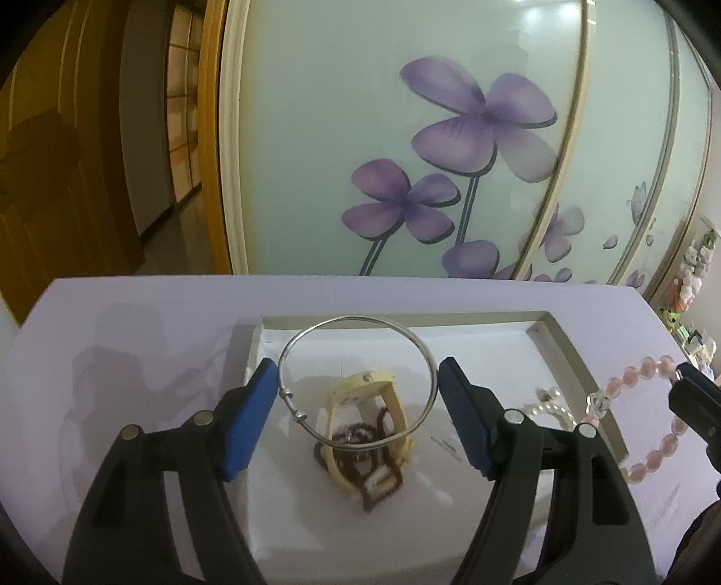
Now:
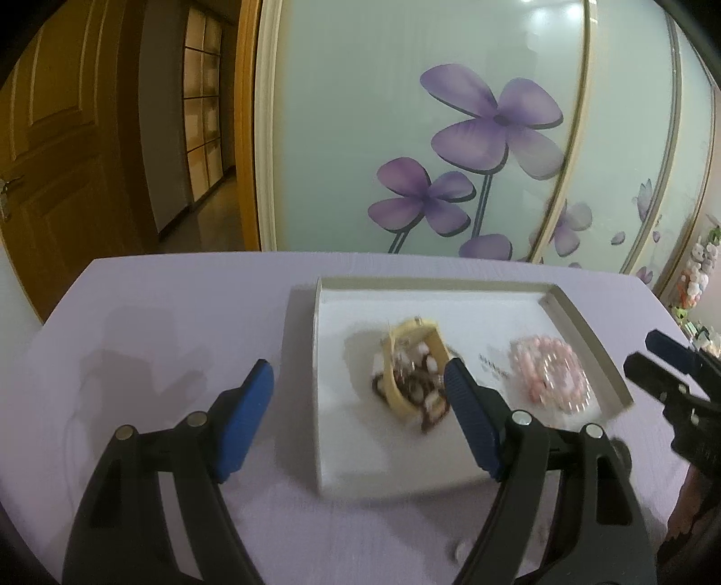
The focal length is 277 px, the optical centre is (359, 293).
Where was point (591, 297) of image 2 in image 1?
[586, 318]
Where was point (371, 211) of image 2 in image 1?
[346, 218]
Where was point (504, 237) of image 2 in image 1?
[491, 244]
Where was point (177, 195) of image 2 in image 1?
[159, 196]
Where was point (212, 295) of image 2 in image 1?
[154, 329]
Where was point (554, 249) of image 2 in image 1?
[543, 255]
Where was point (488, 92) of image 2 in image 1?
[476, 87]
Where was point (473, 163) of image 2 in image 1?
[458, 164]
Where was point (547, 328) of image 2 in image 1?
[535, 362]
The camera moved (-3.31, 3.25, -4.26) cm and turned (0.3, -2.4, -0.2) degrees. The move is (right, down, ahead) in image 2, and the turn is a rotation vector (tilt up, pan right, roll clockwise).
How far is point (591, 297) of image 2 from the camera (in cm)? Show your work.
Match in image 1: (586, 318)
Lens distortion: too large to triangulate
Estimated depth ≈ 33.2 cm
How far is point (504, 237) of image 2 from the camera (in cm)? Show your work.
Match in image 1: (491, 244)
Lens distortion: too large to triangulate
Estimated depth ≈ 73.5 cm
